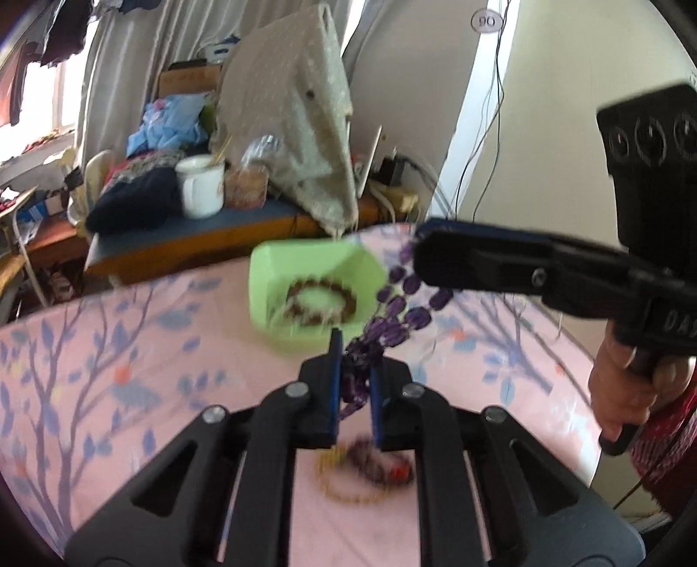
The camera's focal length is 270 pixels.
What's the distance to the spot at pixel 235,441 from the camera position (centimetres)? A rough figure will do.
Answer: Depth: 6 cm.
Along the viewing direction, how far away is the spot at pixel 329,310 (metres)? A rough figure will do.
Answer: Maybe 0.32 m.
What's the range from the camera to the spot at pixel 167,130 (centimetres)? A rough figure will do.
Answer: Maybe 64 cm.
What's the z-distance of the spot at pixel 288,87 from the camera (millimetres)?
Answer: 370 mm or so.
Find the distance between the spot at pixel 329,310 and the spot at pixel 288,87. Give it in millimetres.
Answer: approx 379 mm
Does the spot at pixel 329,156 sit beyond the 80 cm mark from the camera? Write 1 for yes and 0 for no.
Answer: 0
